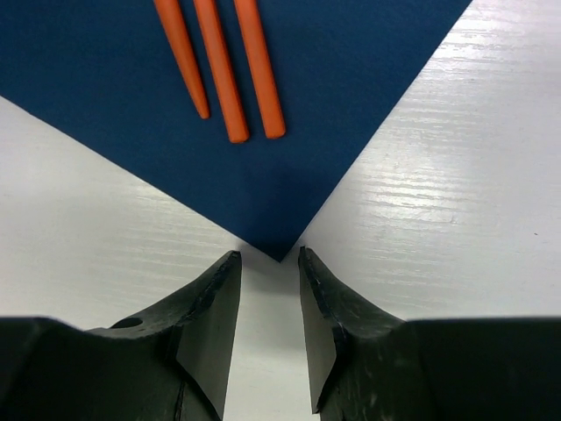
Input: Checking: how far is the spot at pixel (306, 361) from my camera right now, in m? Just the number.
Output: 0.174
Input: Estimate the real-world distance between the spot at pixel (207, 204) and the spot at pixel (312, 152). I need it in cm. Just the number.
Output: 4.9
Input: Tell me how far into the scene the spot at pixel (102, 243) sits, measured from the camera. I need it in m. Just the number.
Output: 0.158
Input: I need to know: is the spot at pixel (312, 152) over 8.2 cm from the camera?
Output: Yes.
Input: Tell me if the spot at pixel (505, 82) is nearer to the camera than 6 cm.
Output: No.
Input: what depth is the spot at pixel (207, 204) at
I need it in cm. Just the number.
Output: 14.6
